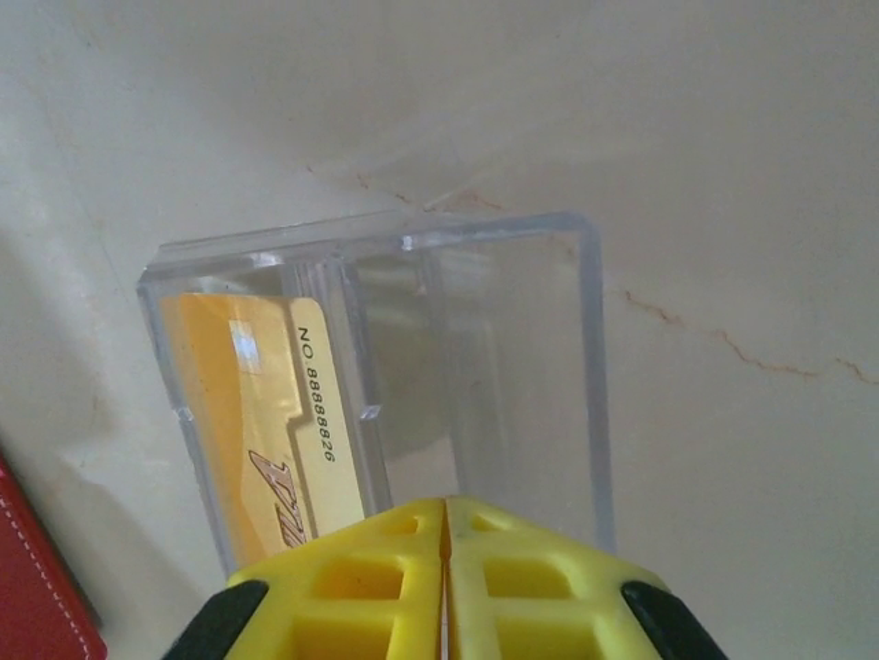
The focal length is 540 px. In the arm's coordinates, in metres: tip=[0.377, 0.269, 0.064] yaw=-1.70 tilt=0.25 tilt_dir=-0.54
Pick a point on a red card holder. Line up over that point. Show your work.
Red card holder: pixel (47, 624)
Spot straight below the gripper: (426, 418)
Error right in the picture ~ -0.097 m
Error up in the picture ~ -0.051 m
Picture right, in the arm's axes = (cos(yaw), sin(yaw)) = (cos(-1.70), sin(-1.70)) = (-0.129, -0.992)
Picture up, in the arm's axes = (-sin(yaw), cos(yaw)) = (0.992, -0.129)
Move = error right * picture right + error up * picture up = -0.097 * (-0.129, -0.992) + (-0.051) * (0.992, -0.129) = (-0.038, 0.103) m
Target = tip + move = (0.377, 0.269) + (-0.038, 0.103) = (0.339, 0.372) m
Length of the move = sqrt((-0.038)**2 + 0.103**2) = 0.110 m
Lined up already (within 0.02 m)? 0.110 >= 0.02, so no
